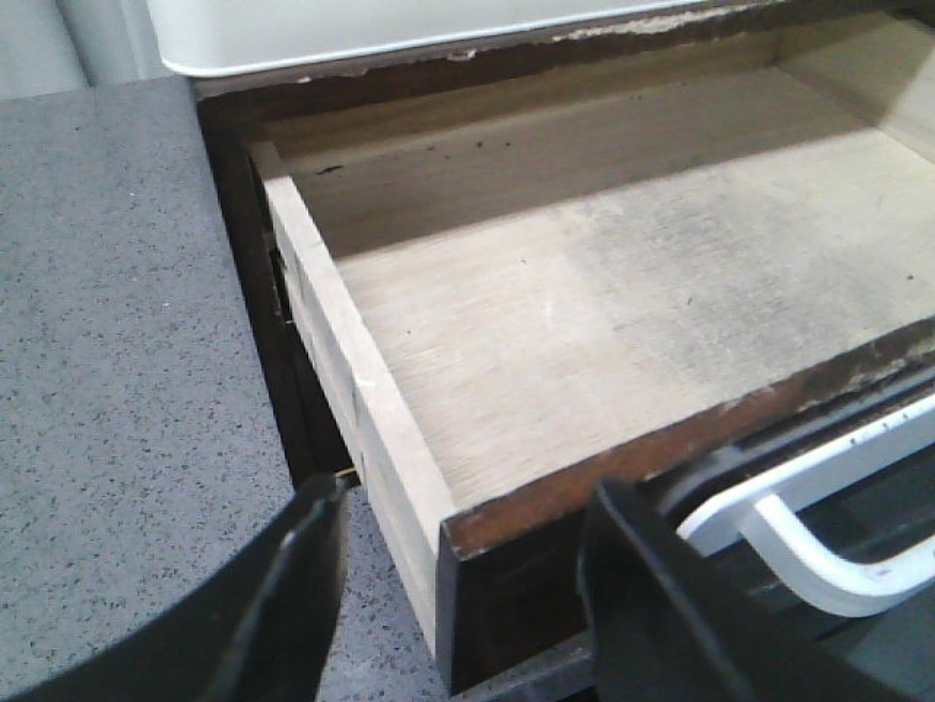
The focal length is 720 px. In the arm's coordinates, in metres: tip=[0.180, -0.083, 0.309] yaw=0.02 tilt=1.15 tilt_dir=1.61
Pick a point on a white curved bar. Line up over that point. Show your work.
White curved bar: at (798, 552)
Going straight down, the gripper lands at: (465, 537)
Offset right in the picture ≈ 0.064 m
Offset up in the picture ≈ 0.011 m, after correcting for the viewing angle (in raw pixels, the point is below the landing spot)
Picture right, in the arm's axes = (cos(yaw), sin(yaw)) = (cos(0.02), sin(0.02)) = (1.000, 0.020)
Picture up, in the arm's axes = (-sin(yaw), cos(yaw)) = (-0.020, 1.000)
Move = offset right × picture right + offset up × picture up = 0.064 × (1.000, 0.020) + 0.011 × (-0.020, 1.000) = (0.064, 0.012) m
Goal = tip + move = (0.180, -0.083) + (0.064, 0.012) = (0.244, -0.071) m
Distance to move = √(0.064² + 0.012²) = 0.065 m
Lined up to begin with (within 0.02 m)? 0.065 ≥ 0.02, so no
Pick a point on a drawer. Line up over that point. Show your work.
Drawer: at (614, 323)
Going straight down, the gripper lands at: (465, 537)
Offset right in the picture ≈ 0.058 m
Offset up in the picture ≈ 0.144 m
Picture right, in the arm's axes = (cos(yaw), sin(yaw)) = (cos(0.02), sin(0.02)) = (1.000, 0.020)
Picture up, in the arm's axes = (-sin(yaw), cos(yaw)) = (-0.020, 1.000)
Move = offset right × picture right + offset up × picture up = 0.058 × (1.000, 0.020) + 0.144 × (-0.020, 1.000) = (0.055, 0.145) m
Goal = tip + move = (0.180, -0.083) + (0.055, 0.145) = (0.235, 0.062) m
Distance to move = √(0.055² + 0.145²) = 0.155 m
Lined up to begin with (within 0.02 m)? 0.155 ≥ 0.02, so no
